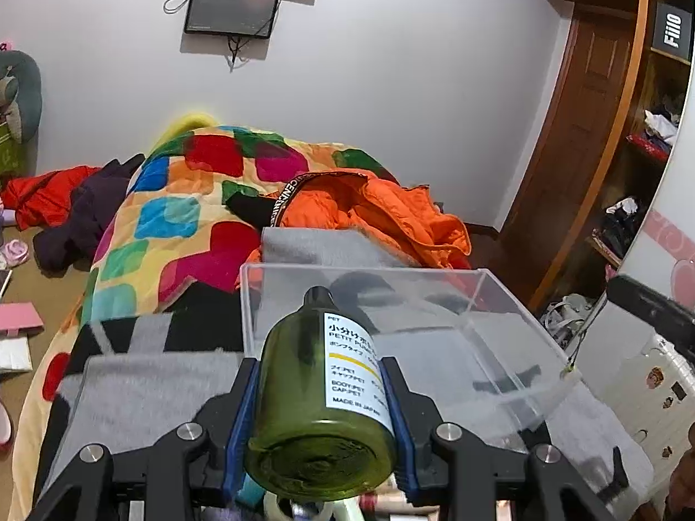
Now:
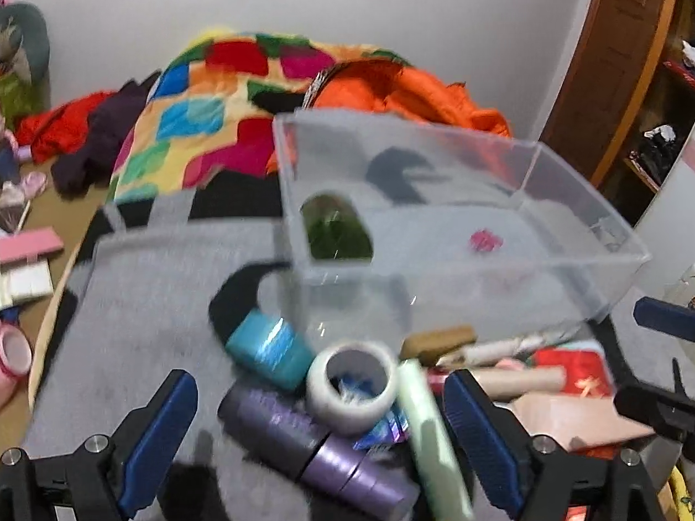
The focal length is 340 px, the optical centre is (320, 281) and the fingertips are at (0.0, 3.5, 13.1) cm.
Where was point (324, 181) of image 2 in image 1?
[284, 313]
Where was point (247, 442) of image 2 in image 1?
out of view
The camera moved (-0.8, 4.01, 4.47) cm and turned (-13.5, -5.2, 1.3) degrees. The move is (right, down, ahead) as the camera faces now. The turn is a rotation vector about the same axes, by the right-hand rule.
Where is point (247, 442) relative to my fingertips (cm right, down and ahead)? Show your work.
In image 1: out of view, so can't triangulate
Depth: about 13.0 cm
Right of the camera: about -3.1 cm
Down from the camera: about 6.8 cm
From the fingertips = (right, down, depth) - fingertips = (-3.1, 6.8, 13.0) - (0.0, 3.5, 13.1) = (-3.1, 3.3, -0.1) cm
If I closed now, would that point be between the fingertips? no
